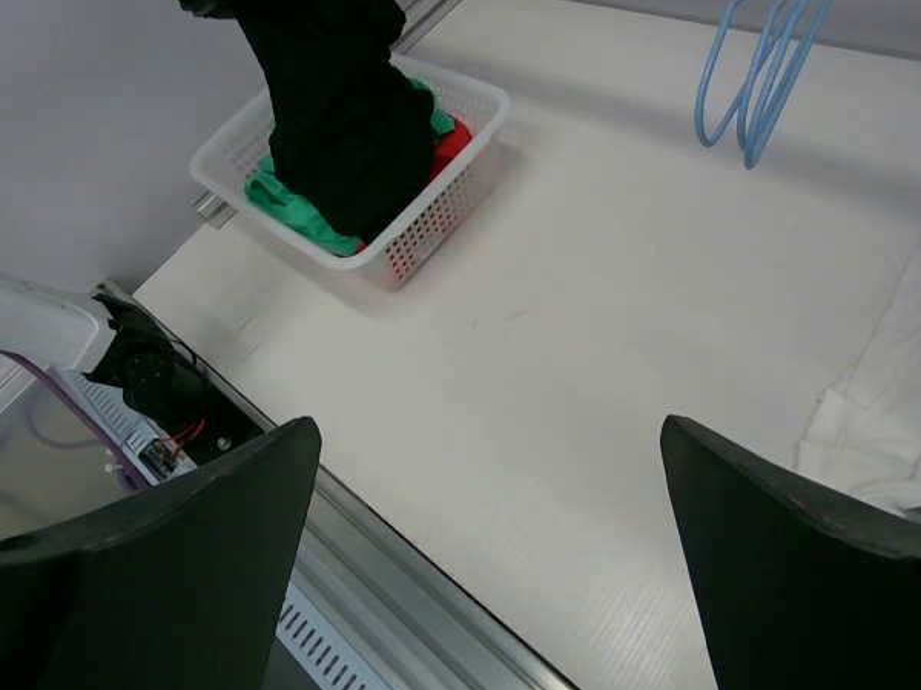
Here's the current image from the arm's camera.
- In the direction the gripper is pointing, how far off is the white cloth at pixel (895, 431)? Roughly is fine. Spell it out.
- Seventeen centimetres.
- left or right of the gripper, the white cloth at pixel (895, 431)?
- Right.
